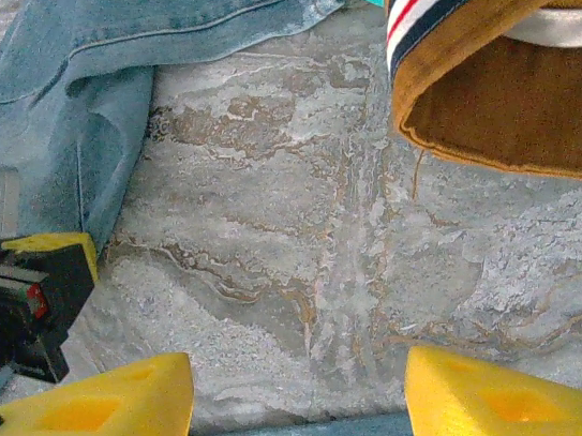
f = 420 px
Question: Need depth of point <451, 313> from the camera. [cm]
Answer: 24.0cm

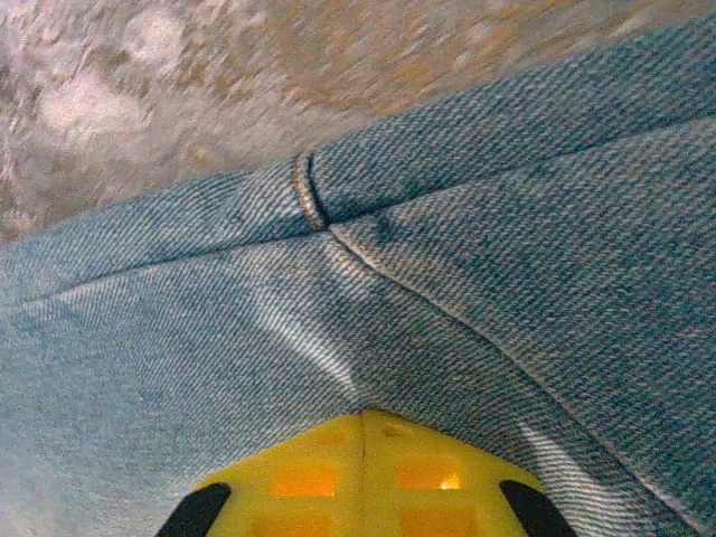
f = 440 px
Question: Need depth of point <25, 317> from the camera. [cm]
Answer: 12.2cm

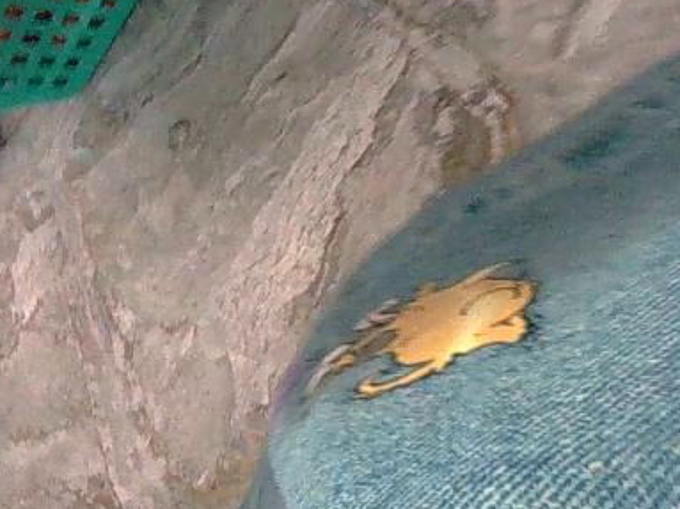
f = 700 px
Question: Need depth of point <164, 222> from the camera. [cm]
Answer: 29.9cm

